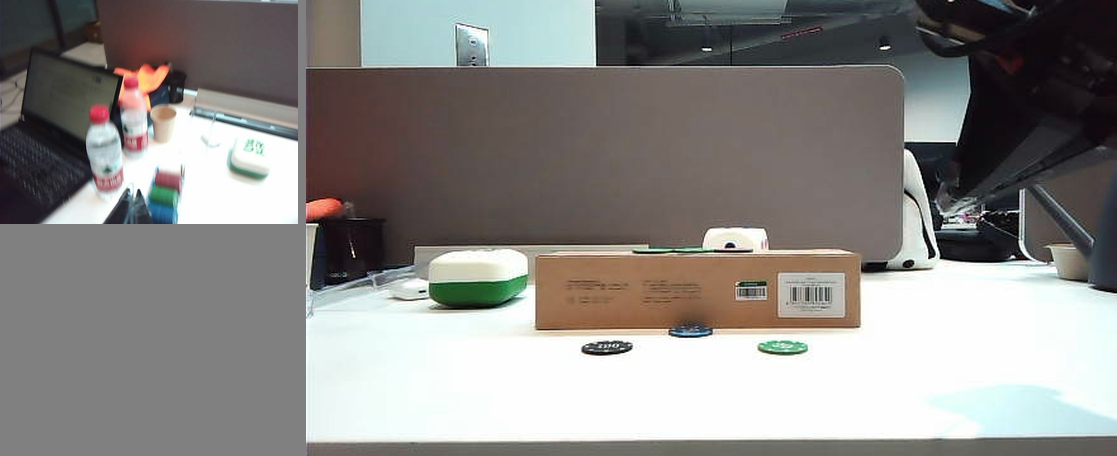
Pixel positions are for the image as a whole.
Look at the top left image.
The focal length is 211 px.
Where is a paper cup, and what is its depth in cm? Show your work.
Pixel: (163, 122)
Edge pixels: (163, 104), (163, 143)
Size in the image = 143 - 104 = 39 px
True size ≈ 11.2 cm
Depth = focal length × true size / size in the image = 211 × 11.2 / 39 = 60.6 cm
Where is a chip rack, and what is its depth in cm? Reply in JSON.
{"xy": [165, 198], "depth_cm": 42.5}
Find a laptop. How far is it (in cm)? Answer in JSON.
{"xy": [51, 131], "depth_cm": 59.9}
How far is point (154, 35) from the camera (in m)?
0.75
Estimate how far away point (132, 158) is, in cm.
55.9
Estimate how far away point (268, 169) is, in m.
0.47
